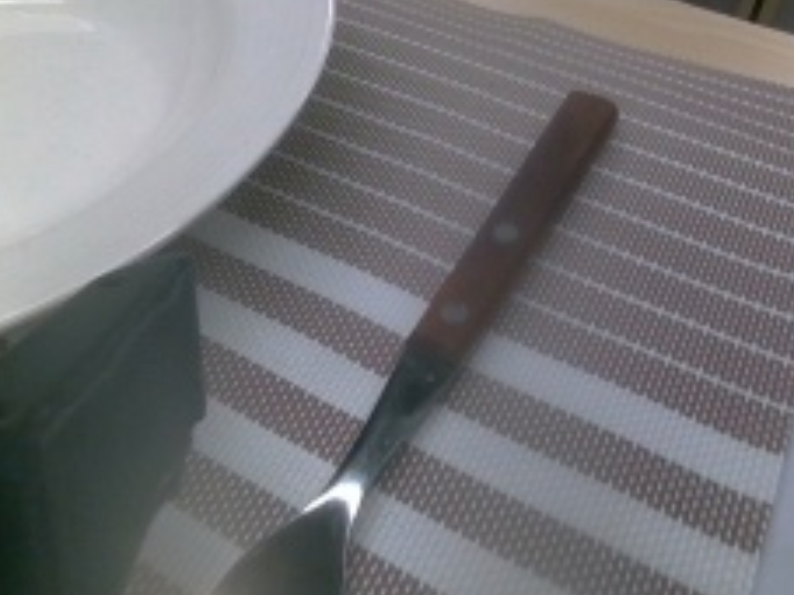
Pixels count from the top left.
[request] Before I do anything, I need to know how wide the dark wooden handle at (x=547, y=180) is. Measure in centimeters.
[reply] 1.4 cm
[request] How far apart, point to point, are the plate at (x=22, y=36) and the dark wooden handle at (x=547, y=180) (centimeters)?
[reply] 17.6 cm
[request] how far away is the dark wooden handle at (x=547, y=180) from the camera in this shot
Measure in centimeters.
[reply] 19.8 cm
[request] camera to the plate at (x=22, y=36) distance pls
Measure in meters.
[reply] 0.243 m
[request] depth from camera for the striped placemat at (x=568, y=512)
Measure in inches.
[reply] 5.9 in
